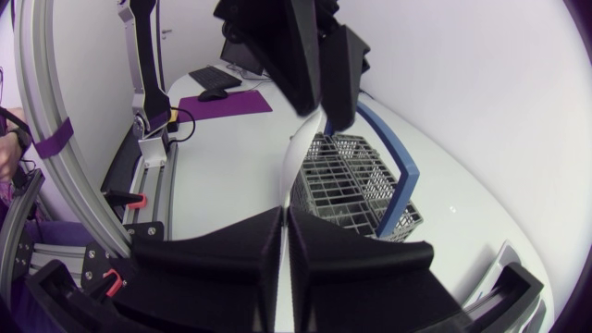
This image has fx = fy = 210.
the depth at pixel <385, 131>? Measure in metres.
0.207 m.
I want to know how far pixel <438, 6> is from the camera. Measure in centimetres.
48.7 cm.
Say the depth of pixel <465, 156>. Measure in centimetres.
56.0 cm.
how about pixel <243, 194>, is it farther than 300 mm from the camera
Yes.
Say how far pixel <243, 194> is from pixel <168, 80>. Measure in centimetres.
272.4 cm.
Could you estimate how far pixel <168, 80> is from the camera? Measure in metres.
2.386 m.
